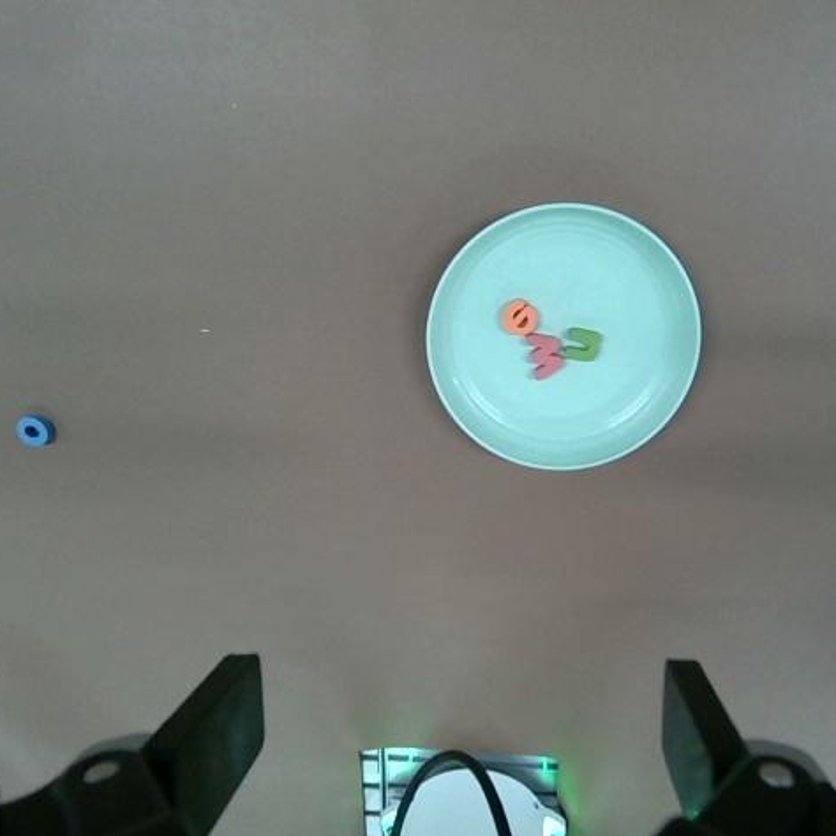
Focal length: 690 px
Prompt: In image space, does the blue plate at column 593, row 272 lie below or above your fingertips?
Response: above

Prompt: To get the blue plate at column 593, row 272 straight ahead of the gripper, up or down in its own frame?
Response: up

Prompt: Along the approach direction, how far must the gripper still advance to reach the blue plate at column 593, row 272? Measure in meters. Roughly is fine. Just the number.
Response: 0.35

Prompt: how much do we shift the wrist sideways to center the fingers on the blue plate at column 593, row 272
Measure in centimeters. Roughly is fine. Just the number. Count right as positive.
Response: +7

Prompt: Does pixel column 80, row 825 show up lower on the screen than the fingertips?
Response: yes

